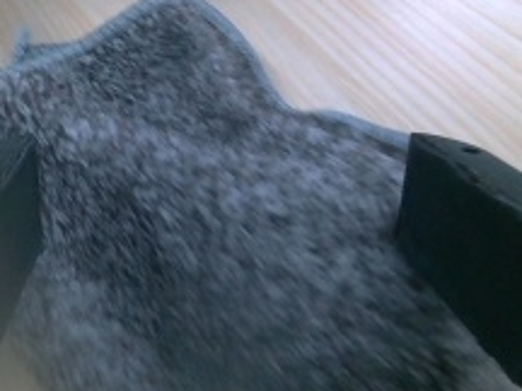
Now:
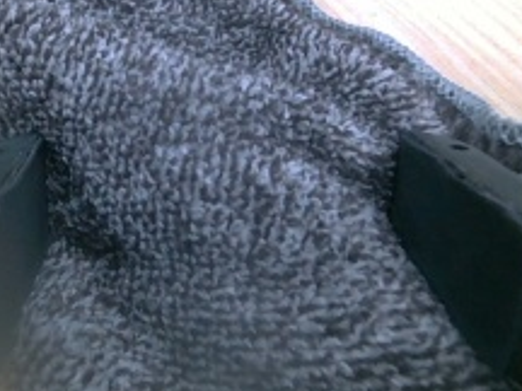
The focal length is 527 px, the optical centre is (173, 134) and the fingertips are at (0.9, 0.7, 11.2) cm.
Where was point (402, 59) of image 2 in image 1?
[353, 139]
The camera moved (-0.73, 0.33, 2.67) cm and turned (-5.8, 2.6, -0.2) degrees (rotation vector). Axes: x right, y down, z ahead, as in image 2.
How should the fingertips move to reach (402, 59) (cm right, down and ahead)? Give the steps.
Match in image 1: (353, 139)
Lens distortion: small
Corrected for the turn = (353, 139) rotated by (5.8, -2.6, 0.2) degrees = (327, 86)
Parallax in x = 327 - 402 = -75 px
Pixels from centre = 327 - 173 = 154 px
Depth = (focal length · move right - pixels from centre · move ahead) / parallax = (527 · (-0.73) - 154 · 2.67) / (-75) = (-384.71 - 411.18) / (-75) = -795.89 / (-75) = 10.6 cm
Right of the camera = (x - centre x) · depth / focal length = (402 - 173) · 10.6 / 527 = 4.6 cm
Down from the camera = (y - centre y) · depth / focal length = (59 - 134) · 10.6 / 527 = -1.5 cm
From the fingertips = (right, down, depth) - fingertips = (4.6, -1.5, 10.6) - (0.9, 0.7, 11.2) = (3.7, -2.2, -0.6) cm
Between the fingers? no
